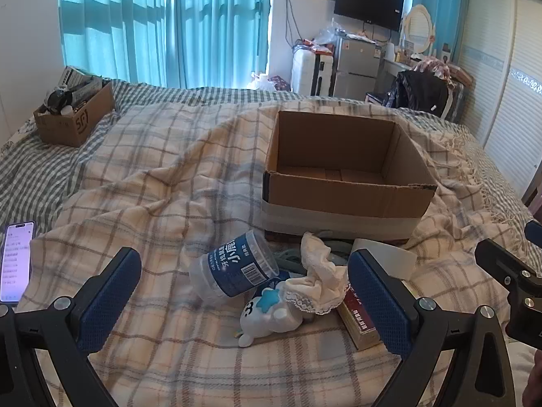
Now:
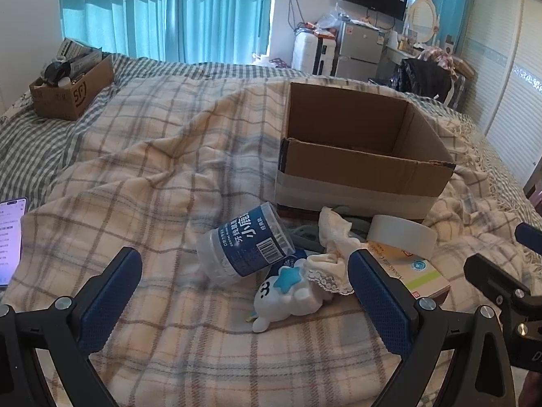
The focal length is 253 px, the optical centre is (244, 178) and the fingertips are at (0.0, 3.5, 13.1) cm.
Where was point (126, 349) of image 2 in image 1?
[125, 360]
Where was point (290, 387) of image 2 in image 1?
[269, 396]
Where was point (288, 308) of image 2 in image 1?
[269, 326]
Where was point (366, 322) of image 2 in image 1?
[343, 339]
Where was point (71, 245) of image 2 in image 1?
[77, 268]
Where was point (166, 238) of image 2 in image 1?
[163, 261]
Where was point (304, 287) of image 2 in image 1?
[282, 307]
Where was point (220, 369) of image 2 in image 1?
[208, 379]
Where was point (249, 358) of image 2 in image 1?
[234, 369]
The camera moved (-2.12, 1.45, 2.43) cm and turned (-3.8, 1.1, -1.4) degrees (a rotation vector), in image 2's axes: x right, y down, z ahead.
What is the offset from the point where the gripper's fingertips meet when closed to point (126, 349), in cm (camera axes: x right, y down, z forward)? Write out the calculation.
Match in image 1: (125, 360)
Lens distortion: too large to triangulate
Depth by eye ~ 17.4 cm
Right of the camera ~ -10.9 cm
Down from the camera ~ 15.7 cm
From the fingertips = (right, down, depth) - fingertips = (-10.9, 15.7, 17.4) - (0.0, 3.5, 13.1) = (-10.9, 12.2, 4.3) cm
Is that point where the fingertips would close? no
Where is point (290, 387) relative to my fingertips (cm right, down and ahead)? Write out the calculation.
Match in image 1: (269, 396)
Lens distortion: too large to triangulate
Depth by eye ~ 14.2 cm
Right of the camera ~ 3.6 cm
Down from the camera ~ 16.1 cm
From the fingertips = (right, down, depth) - fingertips = (3.6, 16.1, 14.2) - (0.0, 3.5, 13.1) = (3.6, 12.6, 1.1) cm
Is that point where the fingertips would close? no
